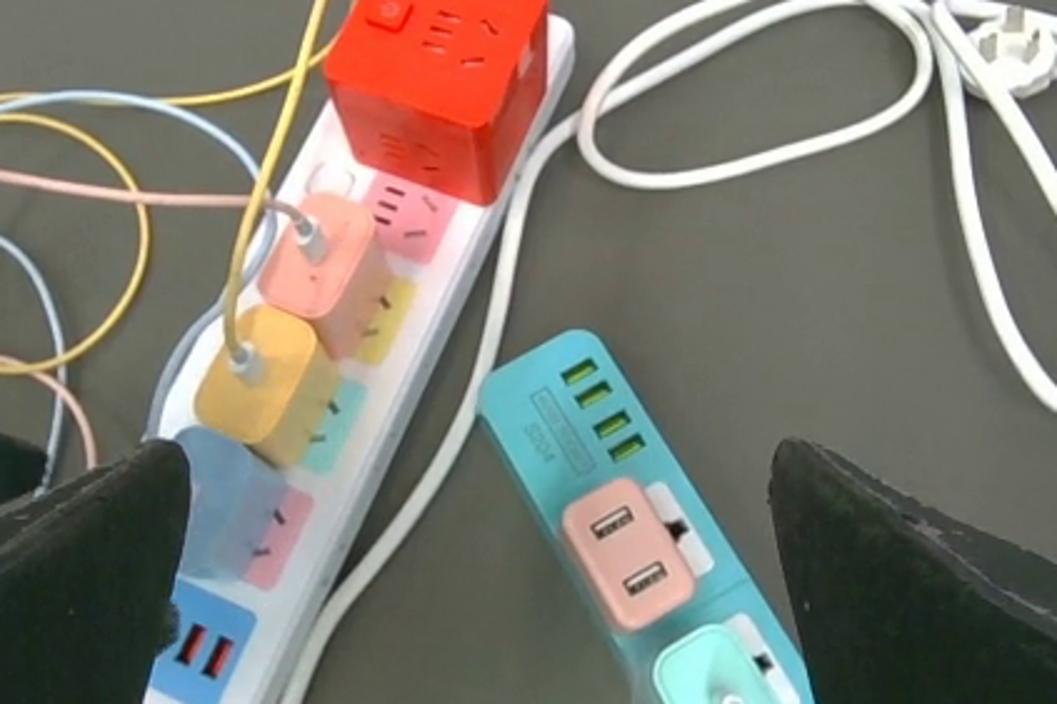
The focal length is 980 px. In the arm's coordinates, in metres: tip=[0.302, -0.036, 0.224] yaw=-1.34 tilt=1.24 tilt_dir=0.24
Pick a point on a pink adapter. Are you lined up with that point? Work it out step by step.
Pink adapter: pixel (620, 555)
Going straight down, the gripper lands at: (496, 606)
Offset right in the picture ≈ 0.037 m
Offset up in the picture ≈ 0.007 m
Picture right, in the arm's axes = (cos(yaw), sin(yaw)) = (cos(-1.34), sin(-1.34)) = (0.229, -0.973)
Picture up, in the arm's axes = (-sin(yaw), cos(yaw)) = (0.973, 0.229)
Move = offset right × picture right + offset up × picture up = 0.037 × (0.229, -0.973) + 0.007 × (0.973, 0.229) = (0.015, -0.034) m
Goal = tip + move = (0.302, -0.036) + (0.015, -0.034) = (0.317, -0.070) m
Length of the move = √(0.015² + (-0.034)²) = 0.037 m
Lined up (within 0.02 m)? 0.037 ≥ 0.02, so no
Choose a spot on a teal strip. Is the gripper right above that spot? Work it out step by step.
Teal strip: pixel (568, 413)
Going straight down, the gripper lands at: (496, 606)
Offset right in the picture ≈ 0.025 m
Offset up in the picture ≈ 0.063 m
Picture right, in the arm's axes = (cos(yaw), sin(yaw)) = (cos(-1.34), sin(-1.34)) = (0.229, -0.973)
Picture up, in the arm's axes = (-sin(yaw), cos(yaw)) = (0.973, 0.229)
Move = offset right × picture right + offset up × picture up = 0.025 × (0.229, -0.973) + 0.063 × (0.973, 0.229) = (0.067, -0.010) m
Goal = tip + move = (0.302, -0.036) + (0.067, -0.010) = (0.369, -0.046) m
Length of the move = √(0.067² + (-0.010)²) = 0.068 m
Lined up (within 0.02 m)? 0.068 ≥ 0.02, so no
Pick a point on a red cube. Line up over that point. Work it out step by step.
Red cube: pixel (441, 63)
Going straight down, the gripper lands at: (496, 606)
Offset right in the picture ≈ -0.018 m
Offset up in the picture ≈ 0.161 m
Picture right, in the arm's axes = (cos(yaw), sin(yaw)) = (cos(-1.34), sin(-1.34)) = (0.229, -0.973)
Picture up, in the arm's axes = (-sin(yaw), cos(yaw)) = (0.973, 0.229)
Move = offset right × picture right + offset up × picture up = -0.018 × (0.229, -0.973) + 0.161 × (0.973, 0.229) = (0.153, 0.054) m
Goal = tip + move = (0.302, -0.036) + (0.153, 0.054) = (0.455, 0.018) m
Length of the move = √(0.153² + 0.054²) = 0.162 m
Lined up before the move (within 0.02 m)? 0.162 ≥ 0.02, so no
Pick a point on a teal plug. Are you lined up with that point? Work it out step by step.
Teal plug: pixel (715, 700)
Going straight down, the gripper lands at: (496, 606)
Offset right in the picture ≈ 0.061 m
Offset up in the picture ≈ -0.032 m
Picture right, in the arm's axes = (cos(yaw), sin(yaw)) = (cos(-1.34), sin(-1.34)) = (0.229, -0.973)
Picture up, in the arm's axes = (-sin(yaw), cos(yaw)) = (0.973, 0.229)
Move = offset right × picture right + offset up × picture up = 0.061 × (0.229, -0.973) + (-0.032) × (0.973, 0.229) = (-0.017, -0.067) m
Goal = tip + move = (0.302, -0.036) + (-0.017, -0.067) = (0.285, -0.103) m
Length of the move = √((-0.017)² + (-0.067)²) = 0.069 m
Lined up (within 0.02 m)? 0.069 ≥ 0.02, so no
